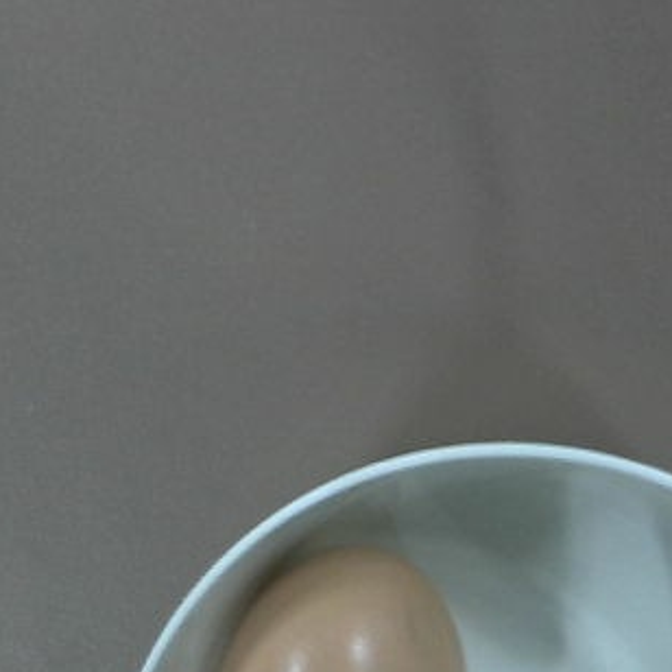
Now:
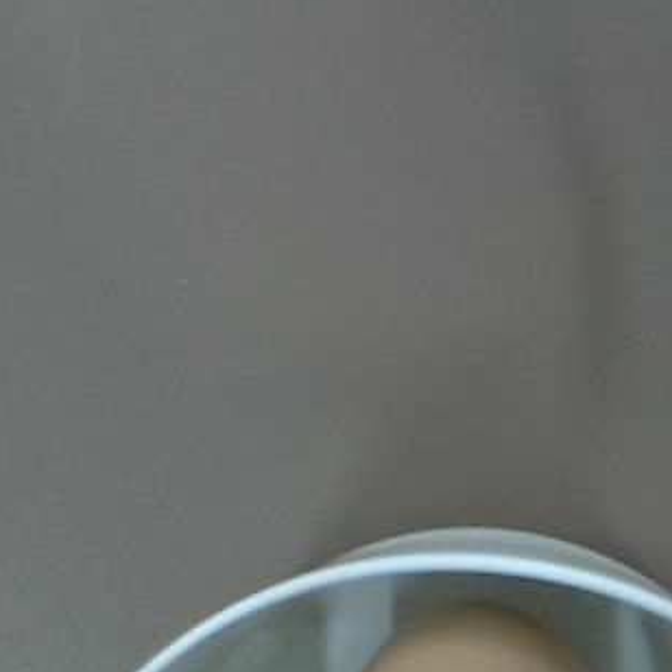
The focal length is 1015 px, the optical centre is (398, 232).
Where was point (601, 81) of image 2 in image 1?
[631, 52]
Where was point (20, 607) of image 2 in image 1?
[97, 518]
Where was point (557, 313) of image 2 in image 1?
[588, 257]
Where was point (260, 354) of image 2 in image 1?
[321, 291]
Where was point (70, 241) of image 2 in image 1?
[151, 187]
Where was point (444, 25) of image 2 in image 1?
out of view
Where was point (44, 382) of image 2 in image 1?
[124, 315]
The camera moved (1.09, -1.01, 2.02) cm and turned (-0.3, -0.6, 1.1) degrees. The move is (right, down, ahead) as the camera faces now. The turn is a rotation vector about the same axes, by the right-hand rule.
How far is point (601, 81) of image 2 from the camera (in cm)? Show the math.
Match in image 1: (631, 52)
Lens distortion: small
Without the rotation = (631, 52) rotated by (0.3, 0.6, -1.1) degrees = (639, 42)
Parallax in y = 42 - 81 = -39 px
Pixels from centre = 42 - 232 = -190 px
Depth = (focal length * move down - pixels from centre * move ahead) / parallax = (1015 * (-1.01) - (-190) * 2.02) / (-39) = (-1025.15 - (-383.8)) / (-39) = -641.35 / (-39) = 16.4 cm
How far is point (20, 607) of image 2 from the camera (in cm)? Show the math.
Match in image 1: (97, 518)
Lens distortion: small
Without the rotation = (97, 518) rotated by (0.3, 0.6, -1.1) degrees = (114, 517)
Parallax in x = 114 - 20 = 94 px
Pixels from centre = 114 - 398 = -284 px
Depth = (focal length * move right - pixels from centre * move ahead) / parallax = (1015 * 1.09 - (-284) * 2.02) / 94 = (1106.35 - (-573.68)) / 94 = 1680.03 / 94 = 17.9 cm
